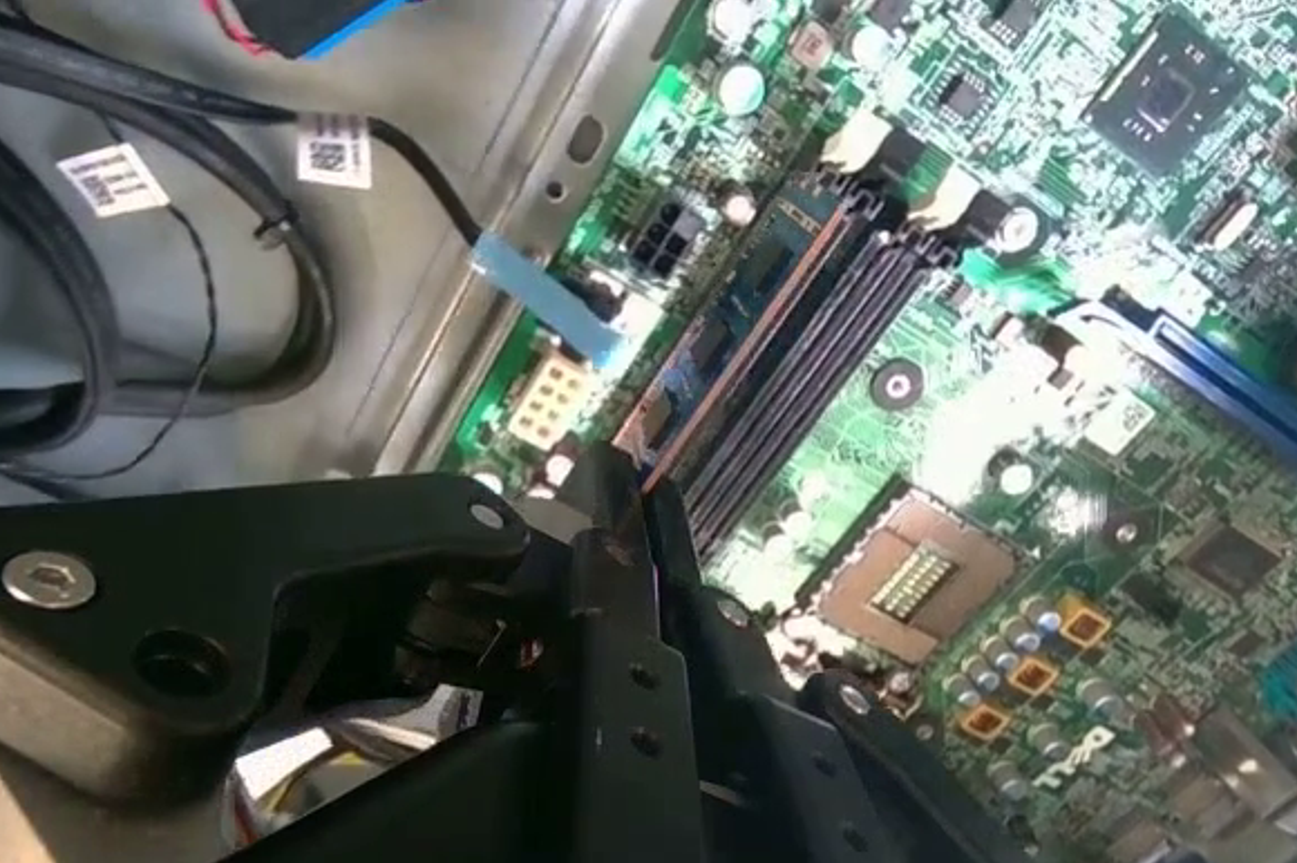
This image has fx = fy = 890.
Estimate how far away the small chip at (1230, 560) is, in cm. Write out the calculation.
Actual span ≈ 1.5 cm
Edges: (1214, 587), (1246, 536)
Span in the image = √((1246 − 1214)² + (587 − 536)²) = 60 px
Depth = focal length × actual span ÷ span in the image = 890 × 1.5 ÷ 60 = 22.2 cm
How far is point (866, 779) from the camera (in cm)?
10.4
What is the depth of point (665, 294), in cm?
18.2
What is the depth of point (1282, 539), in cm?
21.9
